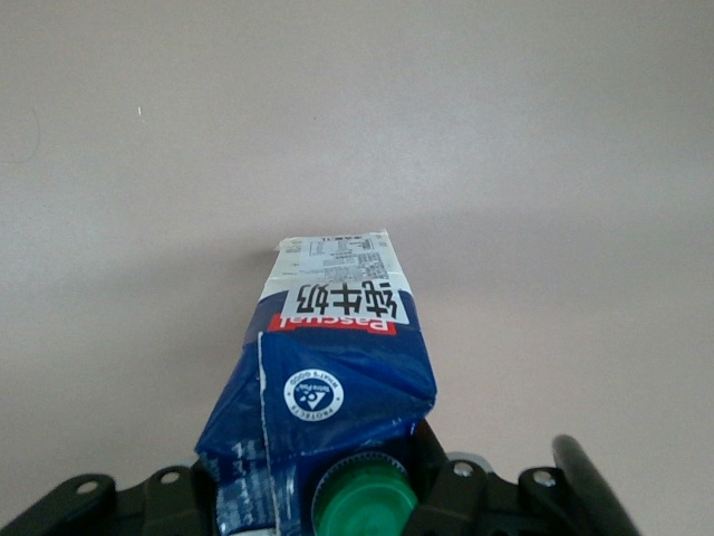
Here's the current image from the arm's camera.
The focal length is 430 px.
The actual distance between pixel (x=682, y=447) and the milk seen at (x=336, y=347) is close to fifty-one centimetres.
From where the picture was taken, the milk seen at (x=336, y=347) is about fourteen centimetres away.
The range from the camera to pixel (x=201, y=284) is forty-one centimetres.
